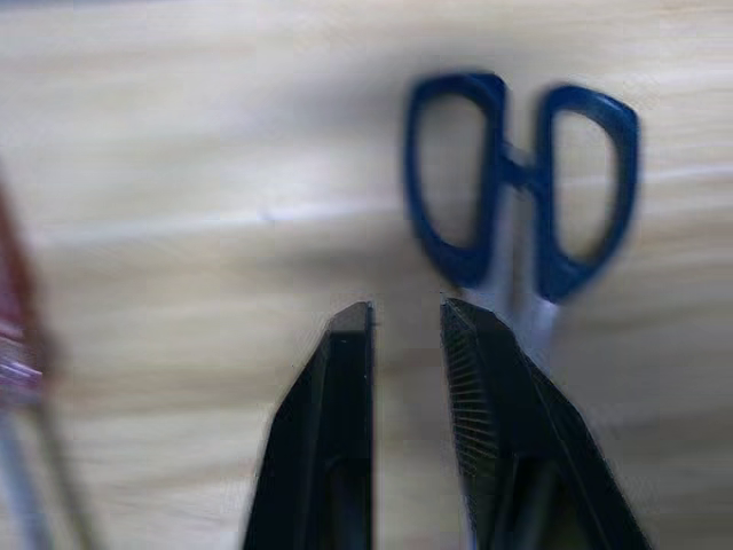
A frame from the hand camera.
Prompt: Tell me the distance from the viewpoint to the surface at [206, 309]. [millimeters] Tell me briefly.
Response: It's 149 millimetres away.

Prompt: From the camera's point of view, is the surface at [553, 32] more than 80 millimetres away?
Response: Yes

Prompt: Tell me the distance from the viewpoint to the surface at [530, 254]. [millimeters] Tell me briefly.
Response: 154 millimetres or so.

